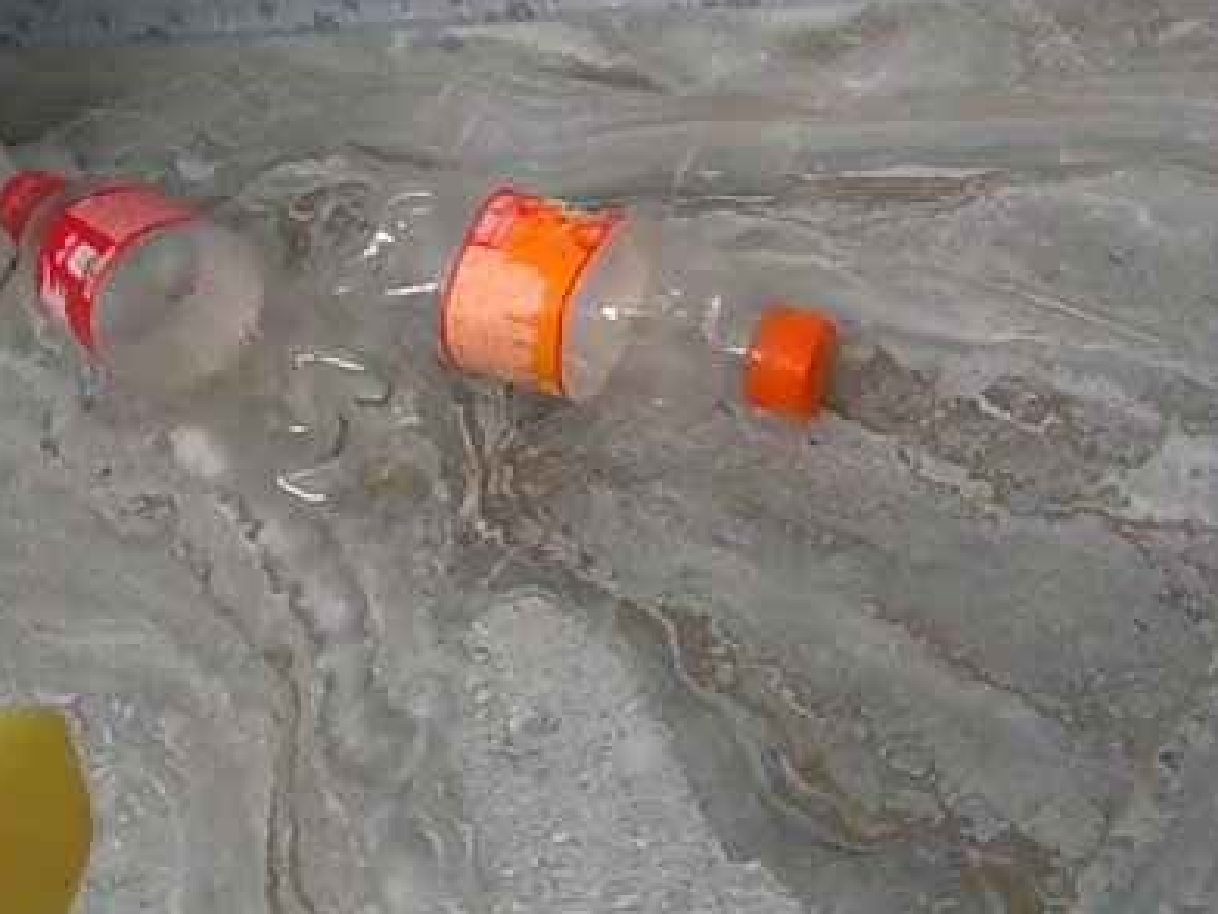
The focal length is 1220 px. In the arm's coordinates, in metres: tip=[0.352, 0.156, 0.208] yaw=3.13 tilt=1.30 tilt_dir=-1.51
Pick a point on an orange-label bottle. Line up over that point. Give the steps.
Orange-label bottle: pixel (526, 250)
Spot straight below the gripper: below the picture
Gap right in the picture ≈ -0.074 m
Gap up in the picture ≈ 0.233 m
Picture right, in the arm's axes = (cos(yaw), sin(yaw)) = (cos(3.13), sin(3.13)) = (-1.000, 0.012)
Picture up, in the arm's axes = (-sin(yaw), cos(yaw)) = (-0.012, -1.000)
Move = gap right × picture right + gap up × picture up = -0.074 × (-1.000, 0.012) + 0.233 × (-0.012, -1.000) = (0.071, -0.234) m
Goal = tip + move = (0.352, 0.156) + (0.071, -0.234) = (0.423, -0.078) m
Distance to move = √(0.071² + (-0.234)²) = 0.245 m
Lined up before the move (within 0.02 m)? 0.245 ≥ 0.02, so no
